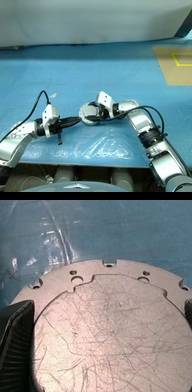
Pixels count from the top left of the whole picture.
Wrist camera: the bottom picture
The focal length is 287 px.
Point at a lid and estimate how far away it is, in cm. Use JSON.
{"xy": [113, 351], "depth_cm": 8.6}
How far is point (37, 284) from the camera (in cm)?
11.6
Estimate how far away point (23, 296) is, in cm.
11.1
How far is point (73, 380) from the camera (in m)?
0.080
